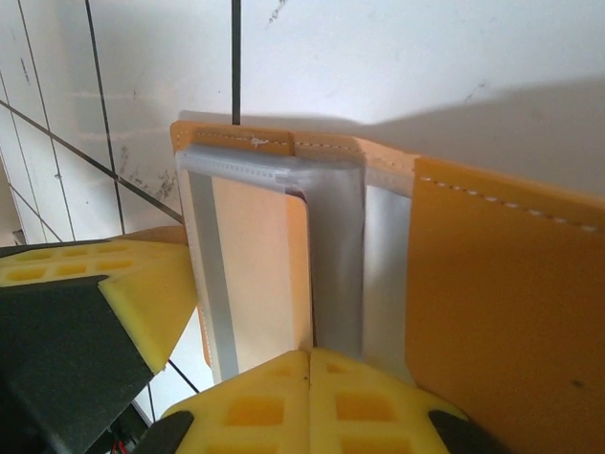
### Is pixel 306,171 in front of pixel 548,346, as seen from the camera?
no

### Estimate the camera's range to pixel 354,259. Give it in centimetres. Number only.
8.8

### Which object, pixel 152,228 or pixel 182,51, has more distance to the camera?
pixel 152,228

### the depth at pixel 294,18? Give it in centimetres. Number only.
8.6

### Tell me the distance from the camera to pixel 208,156. Give it in centimetres. Number only.
10.2

### how far away is pixel 294,18 from pixel 548,346
Give it in centimetres. Number only.
8.2

